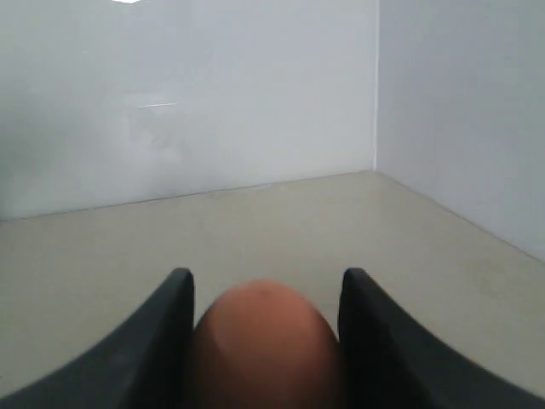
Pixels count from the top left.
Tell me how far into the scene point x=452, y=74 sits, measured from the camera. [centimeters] Its depth is about 61.4 centimeters.
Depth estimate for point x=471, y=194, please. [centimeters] 61.8 centimeters from the camera.
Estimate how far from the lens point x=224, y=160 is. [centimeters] Around 77.2 centimeters.
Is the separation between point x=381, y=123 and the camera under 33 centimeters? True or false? False.
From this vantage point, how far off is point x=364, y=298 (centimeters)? About 9.6 centimeters.
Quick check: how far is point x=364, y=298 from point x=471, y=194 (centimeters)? 58.8 centimeters or so.
